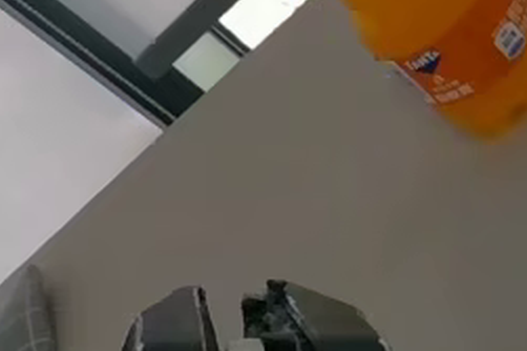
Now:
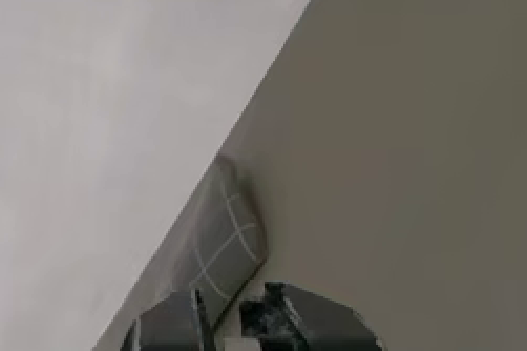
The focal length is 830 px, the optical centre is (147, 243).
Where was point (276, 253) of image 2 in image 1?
out of view
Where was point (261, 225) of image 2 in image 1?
[55, 342]
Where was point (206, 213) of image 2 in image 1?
[6, 317]
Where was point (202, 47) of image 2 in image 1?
[35, 156]
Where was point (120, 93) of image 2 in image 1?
out of view
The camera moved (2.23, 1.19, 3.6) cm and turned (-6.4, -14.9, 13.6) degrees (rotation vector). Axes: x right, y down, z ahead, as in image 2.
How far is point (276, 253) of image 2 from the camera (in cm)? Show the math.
Same point in image 1: out of view, so can't triangulate
Depth ≈ 55.4 cm
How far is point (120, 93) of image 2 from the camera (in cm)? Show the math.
Same point in image 1: out of view, so can't triangulate
Depth ≈ 93.9 cm
